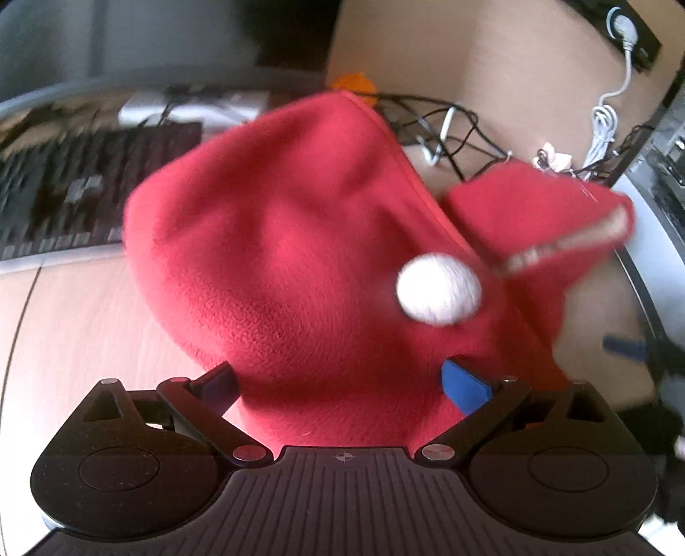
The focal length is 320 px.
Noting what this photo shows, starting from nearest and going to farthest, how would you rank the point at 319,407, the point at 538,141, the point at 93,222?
the point at 319,407
the point at 93,222
the point at 538,141

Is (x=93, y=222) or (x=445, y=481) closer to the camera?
(x=445, y=481)

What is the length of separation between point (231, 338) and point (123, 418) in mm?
63

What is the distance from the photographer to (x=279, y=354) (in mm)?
124

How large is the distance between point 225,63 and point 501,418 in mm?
256

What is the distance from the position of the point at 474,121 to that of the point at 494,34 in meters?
0.131

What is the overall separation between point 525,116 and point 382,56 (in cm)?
23.1

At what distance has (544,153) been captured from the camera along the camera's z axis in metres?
0.402

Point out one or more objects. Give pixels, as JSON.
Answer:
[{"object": "red fleece garment", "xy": [291, 256]}, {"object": "black cables", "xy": [450, 128]}]

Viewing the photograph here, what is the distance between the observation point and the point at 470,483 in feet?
0.164

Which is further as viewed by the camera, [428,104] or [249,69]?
[428,104]

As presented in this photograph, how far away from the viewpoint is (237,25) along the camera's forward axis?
0.154 meters

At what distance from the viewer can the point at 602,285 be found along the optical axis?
33.0 cm

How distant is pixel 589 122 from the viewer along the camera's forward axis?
0.356 metres

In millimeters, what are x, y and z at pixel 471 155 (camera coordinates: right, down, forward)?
(164, -171, 376)

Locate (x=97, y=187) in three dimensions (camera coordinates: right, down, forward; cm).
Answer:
(-18.1, -6.9, 16.6)

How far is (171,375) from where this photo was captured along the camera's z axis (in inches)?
6.02

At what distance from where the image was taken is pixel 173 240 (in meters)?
0.132
